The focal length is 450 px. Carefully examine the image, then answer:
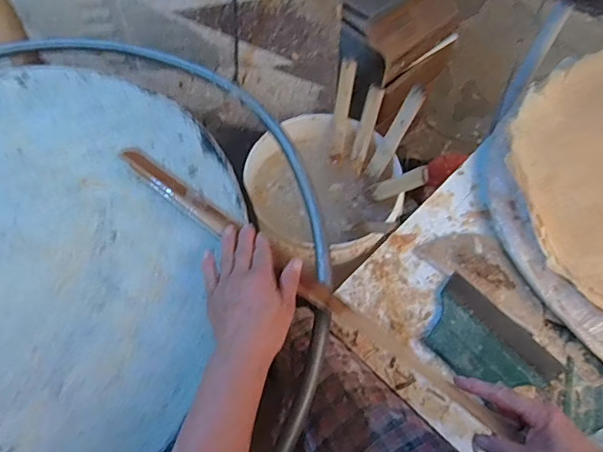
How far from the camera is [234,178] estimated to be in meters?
0.582

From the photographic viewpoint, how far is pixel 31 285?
51.6 centimetres

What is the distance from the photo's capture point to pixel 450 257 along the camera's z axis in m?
0.726

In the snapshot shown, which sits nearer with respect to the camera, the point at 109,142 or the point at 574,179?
the point at 109,142

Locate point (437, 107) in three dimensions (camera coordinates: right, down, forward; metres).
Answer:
(0.534, -0.464, 1.746)

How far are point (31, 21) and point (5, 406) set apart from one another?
2.346ft

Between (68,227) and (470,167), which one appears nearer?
(68,227)

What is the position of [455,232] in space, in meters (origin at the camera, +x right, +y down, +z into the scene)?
(0.266, 0.012, 0.765)

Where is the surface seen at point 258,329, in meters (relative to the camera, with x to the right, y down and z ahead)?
(-0.040, 0.098, 0.428)

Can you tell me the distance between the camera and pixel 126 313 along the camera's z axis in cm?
50.2

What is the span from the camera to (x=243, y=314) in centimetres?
43.0

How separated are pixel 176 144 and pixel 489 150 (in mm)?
545

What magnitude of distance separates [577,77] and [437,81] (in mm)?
977

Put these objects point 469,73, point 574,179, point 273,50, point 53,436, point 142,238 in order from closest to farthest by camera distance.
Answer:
point 53,436, point 142,238, point 574,179, point 273,50, point 469,73

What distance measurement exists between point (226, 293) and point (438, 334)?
36.2 cm

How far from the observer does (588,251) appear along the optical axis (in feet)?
2.241

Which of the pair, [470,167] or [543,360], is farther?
[470,167]

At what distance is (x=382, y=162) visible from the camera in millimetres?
833

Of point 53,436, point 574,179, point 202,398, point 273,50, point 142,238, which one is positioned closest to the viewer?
point 202,398

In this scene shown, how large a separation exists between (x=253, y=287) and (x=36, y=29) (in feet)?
2.462

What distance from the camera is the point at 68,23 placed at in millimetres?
852

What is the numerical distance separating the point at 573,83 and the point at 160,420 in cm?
88.5

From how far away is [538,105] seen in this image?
0.806m
